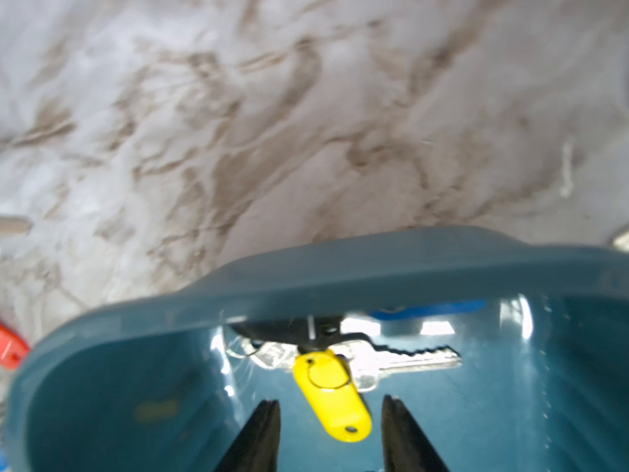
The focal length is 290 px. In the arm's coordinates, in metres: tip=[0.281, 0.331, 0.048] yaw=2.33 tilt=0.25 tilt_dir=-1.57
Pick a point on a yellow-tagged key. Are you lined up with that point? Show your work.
Yellow-tagged key: at (321, 375)
Spot straight below the gripper: (343, 366)
Error right in the picture ≈ -0.009 m
Error up in the picture ≈ -0.005 m
Picture right, in the arm's axes = (cos(yaw), sin(yaw)) = (cos(2.33), sin(2.33)) = (-0.688, 0.725)
Picture up, in the arm's axes = (-sin(yaw), cos(yaw)) = (-0.725, -0.688)
Move = error right × picture right + error up × picture up = -0.009 × (-0.688, 0.725) + (-0.005) × (-0.725, -0.688) = (0.010, -0.003) m
Goal = tip + move = (0.281, 0.331) + (0.010, -0.003) = (0.291, 0.328) m
Length of the move = √(0.010² + (-0.003)²) = 0.010 m
Lined up (within 0.02 m)? 0.010 < 0.02, so yes
